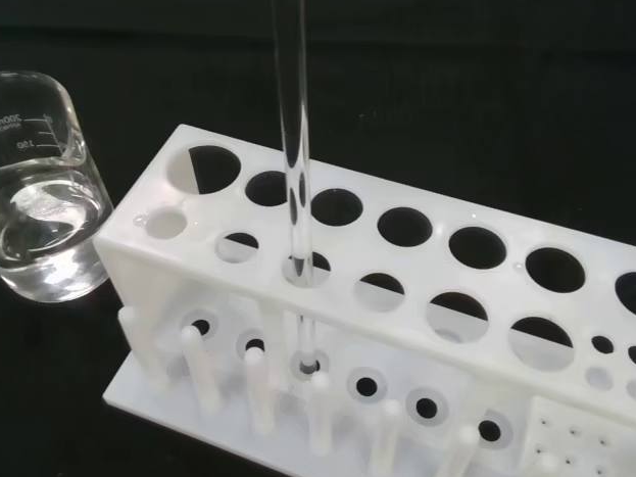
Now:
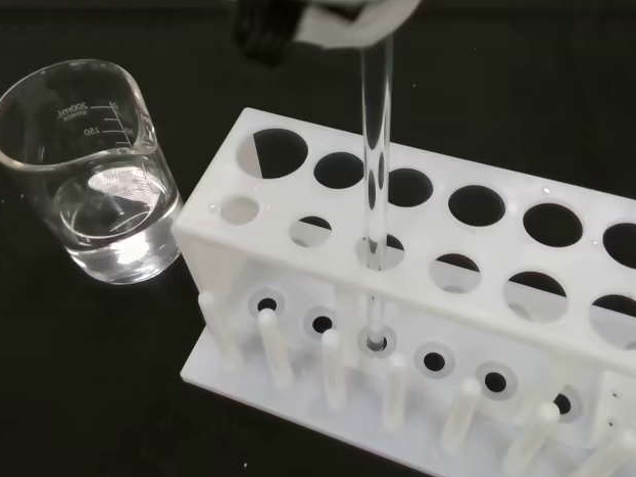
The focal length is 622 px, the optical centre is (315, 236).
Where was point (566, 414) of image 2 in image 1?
[495, 441]
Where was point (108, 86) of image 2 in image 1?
[41, 98]
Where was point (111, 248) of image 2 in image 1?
[41, 265]
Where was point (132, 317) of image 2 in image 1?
[58, 337]
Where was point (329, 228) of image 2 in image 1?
[256, 245]
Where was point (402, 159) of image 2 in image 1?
[334, 179]
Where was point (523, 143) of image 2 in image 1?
[463, 173]
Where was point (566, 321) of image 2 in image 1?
[485, 341]
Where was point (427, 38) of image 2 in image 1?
[374, 69]
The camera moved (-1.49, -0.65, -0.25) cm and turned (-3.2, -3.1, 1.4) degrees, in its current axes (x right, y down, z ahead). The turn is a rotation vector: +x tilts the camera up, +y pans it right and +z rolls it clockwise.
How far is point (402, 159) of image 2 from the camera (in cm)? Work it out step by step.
Same point in image 1: (334, 179)
Lens distortion: small
Without the rotation = (334, 179) rotated by (3.2, 3.1, -1.4) degrees = (366, 143)
Disparity in x = 366 − 402 = -36 px
Pixels from centre = 366 − 315 = 51 px
Depth = (focal length × move right − pixels from centre × move ahead) / disparity = (622 × (-1.49) − 51 × (-0.25)) / (-36) = (-926.78 − (-12.75)) / (-36) = -914.03 / (-36) = 25.4 cm
